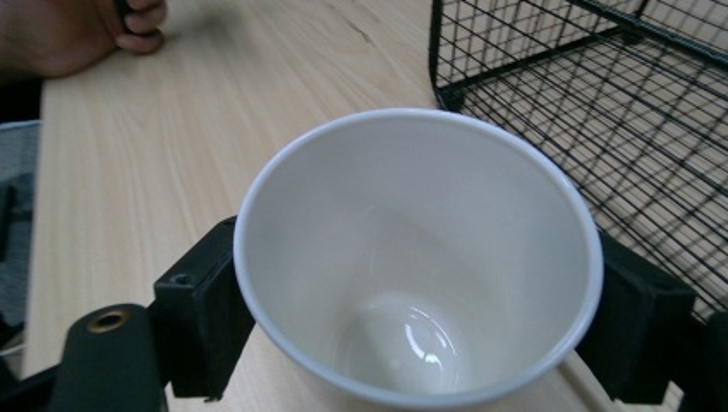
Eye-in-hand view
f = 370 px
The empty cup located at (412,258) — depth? 0.118 metres.
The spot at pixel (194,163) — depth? 0.243 metres.
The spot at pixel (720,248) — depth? 0.184 metres.
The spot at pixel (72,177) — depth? 0.239 metres.
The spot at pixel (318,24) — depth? 0.353 metres.
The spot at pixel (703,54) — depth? 0.113 metres.
